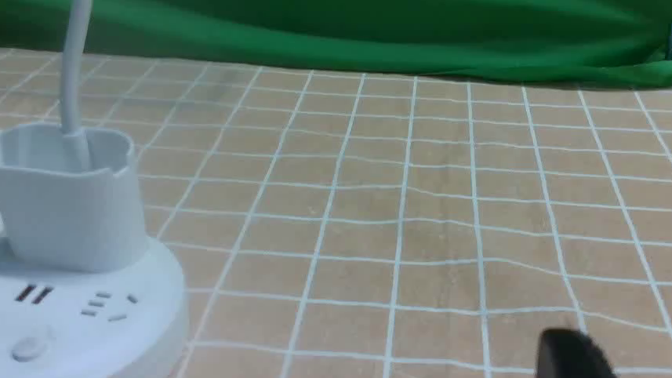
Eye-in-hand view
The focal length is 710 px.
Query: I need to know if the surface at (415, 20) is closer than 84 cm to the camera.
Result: yes
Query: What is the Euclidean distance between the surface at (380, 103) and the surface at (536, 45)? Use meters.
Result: Looks like 0.161 m.
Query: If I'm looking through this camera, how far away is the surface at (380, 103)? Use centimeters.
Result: About 61.1 cm.
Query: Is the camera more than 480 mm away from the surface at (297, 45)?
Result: yes
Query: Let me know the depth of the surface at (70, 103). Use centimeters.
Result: About 34.1 cm.
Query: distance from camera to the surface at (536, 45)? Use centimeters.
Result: Around 64.5 cm.
